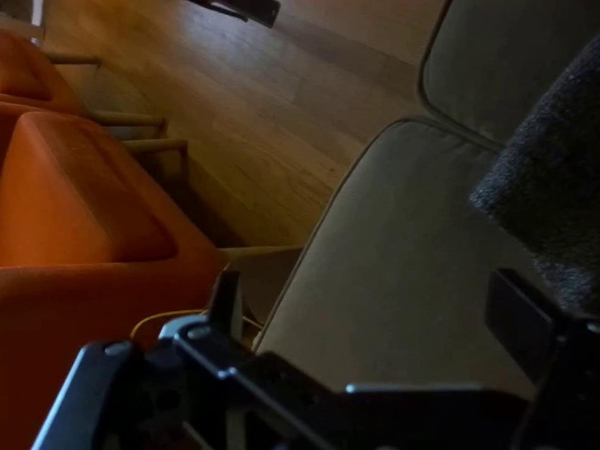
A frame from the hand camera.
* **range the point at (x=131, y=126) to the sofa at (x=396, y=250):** 119cm
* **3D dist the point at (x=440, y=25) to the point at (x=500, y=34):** 6cm
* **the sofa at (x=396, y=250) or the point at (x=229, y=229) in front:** the sofa at (x=396, y=250)
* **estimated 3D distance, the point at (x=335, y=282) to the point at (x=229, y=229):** 80cm
